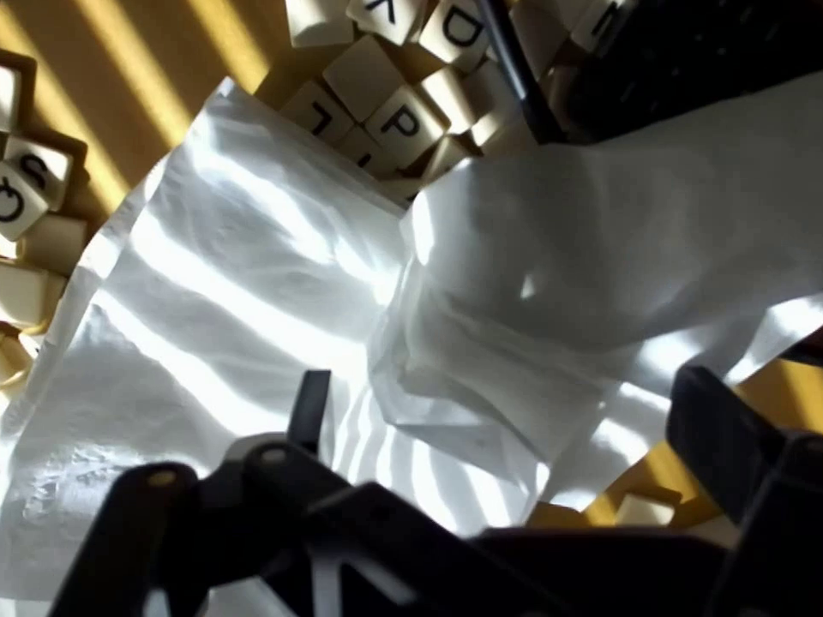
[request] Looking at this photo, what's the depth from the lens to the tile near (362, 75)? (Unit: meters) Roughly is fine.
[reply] 0.19m
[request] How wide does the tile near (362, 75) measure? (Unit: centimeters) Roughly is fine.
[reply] 2cm
